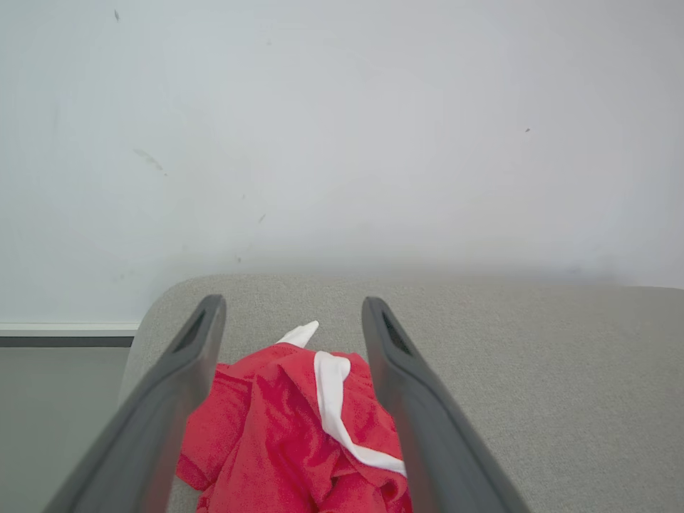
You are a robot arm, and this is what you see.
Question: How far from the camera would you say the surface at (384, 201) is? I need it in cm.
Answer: 54.0cm

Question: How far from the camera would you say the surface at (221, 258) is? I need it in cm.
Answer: 56.4cm

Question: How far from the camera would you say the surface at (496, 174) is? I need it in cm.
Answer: 53.7cm

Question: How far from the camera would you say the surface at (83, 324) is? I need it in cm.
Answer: 61.3cm

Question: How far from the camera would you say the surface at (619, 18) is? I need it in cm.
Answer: 42.5cm

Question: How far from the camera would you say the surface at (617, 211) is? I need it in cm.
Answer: 61.9cm

